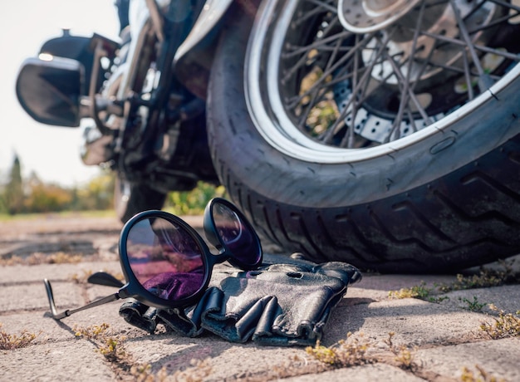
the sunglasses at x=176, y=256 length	15 cm.
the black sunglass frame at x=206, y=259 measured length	15 cm.
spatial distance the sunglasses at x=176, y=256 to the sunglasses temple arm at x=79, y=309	8 cm.
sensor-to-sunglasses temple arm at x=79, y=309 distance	50 cm.
